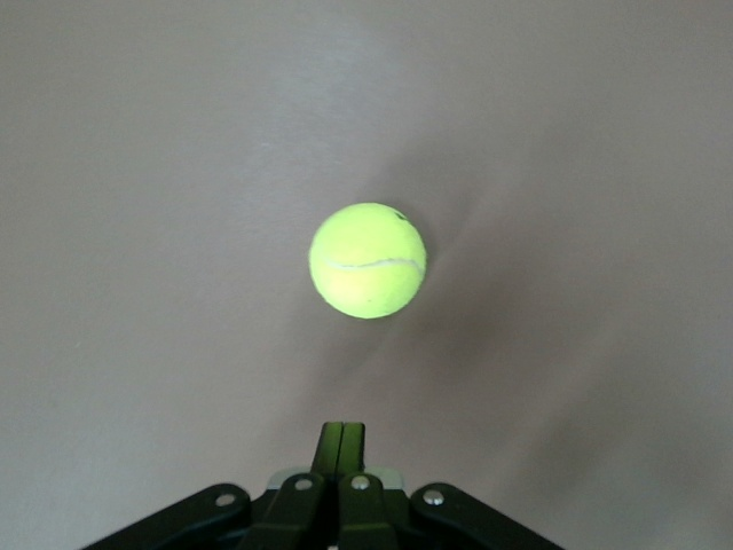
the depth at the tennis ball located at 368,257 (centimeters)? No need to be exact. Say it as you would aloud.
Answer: twenty-two centimetres
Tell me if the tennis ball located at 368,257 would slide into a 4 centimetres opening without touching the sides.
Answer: no
